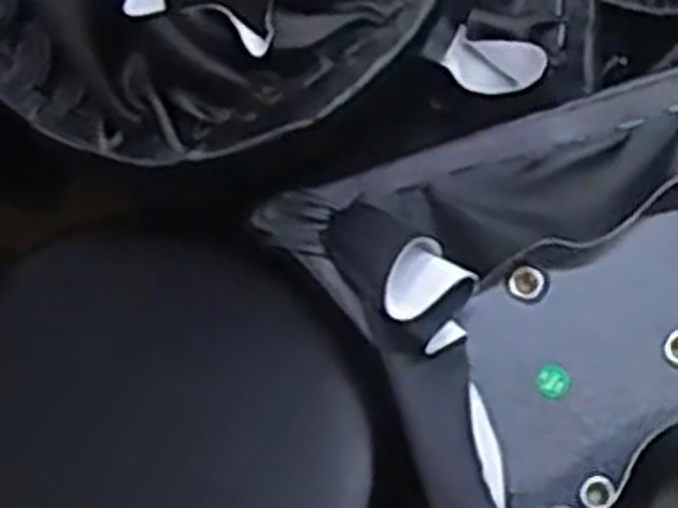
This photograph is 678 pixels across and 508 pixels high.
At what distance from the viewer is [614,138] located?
36.0 cm

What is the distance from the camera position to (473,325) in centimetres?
35.5

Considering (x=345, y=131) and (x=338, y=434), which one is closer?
(x=338, y=434)

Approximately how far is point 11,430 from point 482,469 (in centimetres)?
17.4

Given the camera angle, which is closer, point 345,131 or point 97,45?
point 97,45

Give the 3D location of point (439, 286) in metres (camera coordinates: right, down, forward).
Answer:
(0.029, 0.009, 0.326)

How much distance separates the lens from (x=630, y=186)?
1.165ft

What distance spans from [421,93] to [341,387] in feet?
0.382

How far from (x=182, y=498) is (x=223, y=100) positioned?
13.7 cm

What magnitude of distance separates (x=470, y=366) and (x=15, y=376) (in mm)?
167

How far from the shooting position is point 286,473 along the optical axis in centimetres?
37.5

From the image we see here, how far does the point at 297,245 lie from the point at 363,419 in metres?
0.060

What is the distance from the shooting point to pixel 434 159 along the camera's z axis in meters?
0.364

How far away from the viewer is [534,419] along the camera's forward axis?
1.144 ft

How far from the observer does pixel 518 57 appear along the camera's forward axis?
15.24 inches

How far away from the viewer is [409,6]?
35.2 cm

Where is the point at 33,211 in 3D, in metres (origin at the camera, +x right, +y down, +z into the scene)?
(-0.122, -0.017, 0.461)

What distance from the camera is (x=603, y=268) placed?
1.171 feet

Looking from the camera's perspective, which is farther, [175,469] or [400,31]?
[175,469]

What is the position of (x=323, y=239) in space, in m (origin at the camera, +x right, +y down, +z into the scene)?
(-0.005, -0.004, 0.360)
